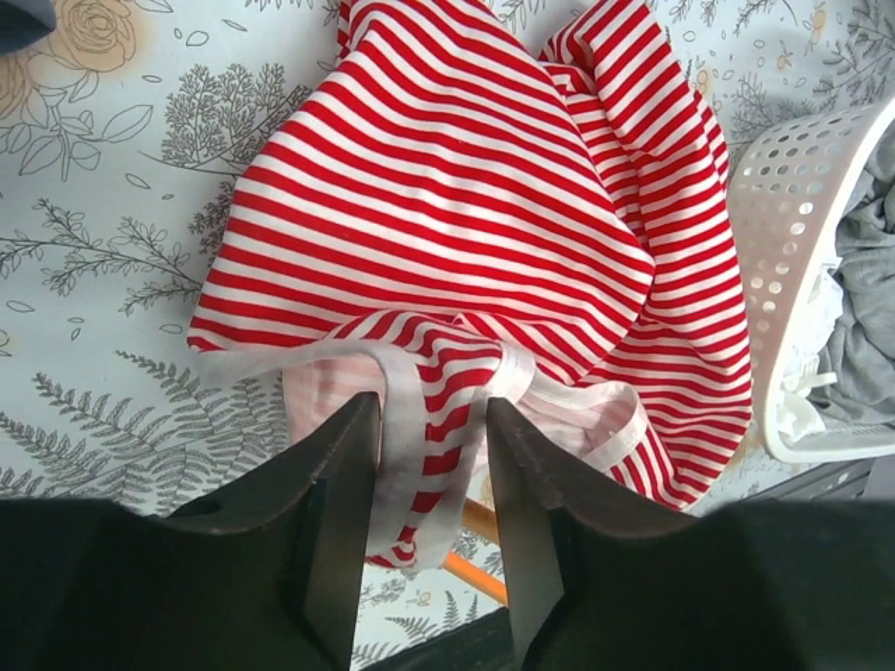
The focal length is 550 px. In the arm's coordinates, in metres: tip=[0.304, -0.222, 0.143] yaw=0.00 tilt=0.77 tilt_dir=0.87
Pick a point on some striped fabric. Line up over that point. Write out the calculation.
Striped fabric: at (480, 220)
Where the gripper would land: (431, 406)
Error right in the picture ≈ 0.066 m
Error up in the picture ≈ 0.040 m
Picture right, in the arm's axes = (cos(yaw), sin(yaw)) = (cos(0.00), sin(0.00)) = (1.000, 0.000)
Picture up, in the arm's axes = (-sin(yaw), cos(yaw)) = (0.000, 1.000)
Move = error right · picture right + error up · picture up = 0.066 · (1.000, 0.000) + 0.040 · (0.000, 1.000) = (0.066, 0.040) m
Goal = tip + move = (0.304, -0.222) + (0.066, 0.040) = (0.370, -0.182) m
Length of the move = √(0.066² + 0.040²) = 0.077 m
Already lined up (within 0.02 m)? 0.077 ≥ 0.02, so no
